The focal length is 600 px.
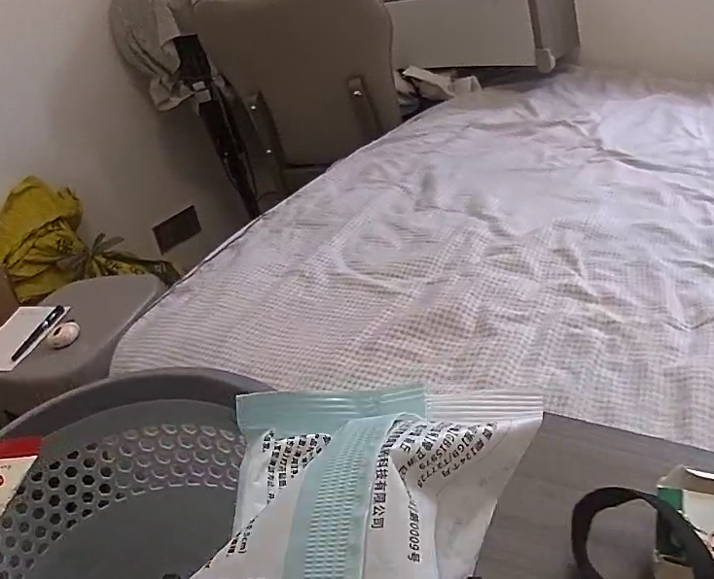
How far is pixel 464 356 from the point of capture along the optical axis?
50.7cm

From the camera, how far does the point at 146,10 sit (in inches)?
53.41

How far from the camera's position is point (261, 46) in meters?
1.283

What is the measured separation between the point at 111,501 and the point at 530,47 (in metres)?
1.246

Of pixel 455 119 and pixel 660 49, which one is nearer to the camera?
pixel 455 119

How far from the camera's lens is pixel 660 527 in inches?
7.45

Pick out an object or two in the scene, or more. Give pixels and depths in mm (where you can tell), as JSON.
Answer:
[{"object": "basket", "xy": [128, 467], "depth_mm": 369}, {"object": "black band", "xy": [624, 566]}]

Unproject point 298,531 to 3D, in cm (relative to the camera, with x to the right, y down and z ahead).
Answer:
(-1.0, 4.2, 9.9)

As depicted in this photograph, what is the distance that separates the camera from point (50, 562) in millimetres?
343

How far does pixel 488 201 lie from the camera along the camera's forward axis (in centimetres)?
78.1

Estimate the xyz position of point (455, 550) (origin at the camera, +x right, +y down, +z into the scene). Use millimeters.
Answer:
(19, 48, 104)

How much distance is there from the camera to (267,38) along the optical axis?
125.8 cm

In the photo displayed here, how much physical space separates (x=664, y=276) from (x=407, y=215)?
342 millimetres

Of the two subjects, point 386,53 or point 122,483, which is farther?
point 386,53

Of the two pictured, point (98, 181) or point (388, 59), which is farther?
point (98, 181)

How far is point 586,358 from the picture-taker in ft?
1.570

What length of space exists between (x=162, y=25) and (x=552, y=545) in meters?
1.433

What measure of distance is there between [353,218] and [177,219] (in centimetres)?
107.3
